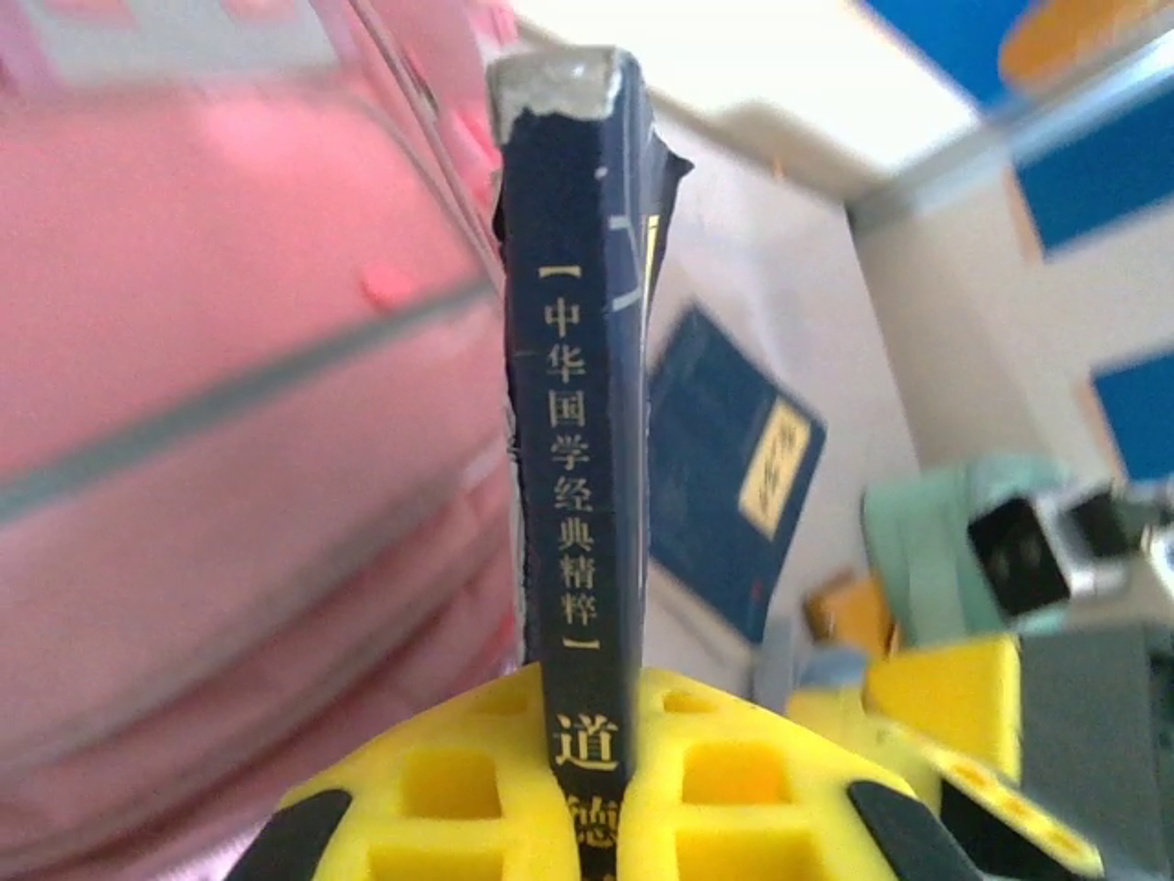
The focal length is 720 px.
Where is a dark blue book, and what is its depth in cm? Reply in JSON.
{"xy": [589, 175], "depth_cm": 5.2}
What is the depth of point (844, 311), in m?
0.630
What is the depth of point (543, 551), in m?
0.062
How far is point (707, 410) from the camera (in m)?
0.437
